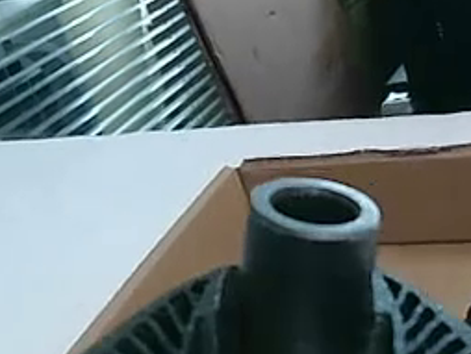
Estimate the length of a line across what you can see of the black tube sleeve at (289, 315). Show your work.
Real size ≈ 2.0 cm
Opposite edges: (237, 310), (373, 325)
Size in the image = sqrt((373 - 237)^2 + (325 - 310)^2) = 137 px
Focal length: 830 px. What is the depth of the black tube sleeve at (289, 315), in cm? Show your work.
Depth = focal length * real size / size in the image = 830 * 2.0 / 137 = 12.1 cm
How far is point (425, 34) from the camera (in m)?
0.682
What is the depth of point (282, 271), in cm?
11.6
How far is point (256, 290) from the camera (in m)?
0.120
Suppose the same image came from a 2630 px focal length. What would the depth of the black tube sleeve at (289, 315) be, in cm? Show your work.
Depth = focal length * real size / size in the image = 2630 * 2.0 / 137 = 38.4 cm
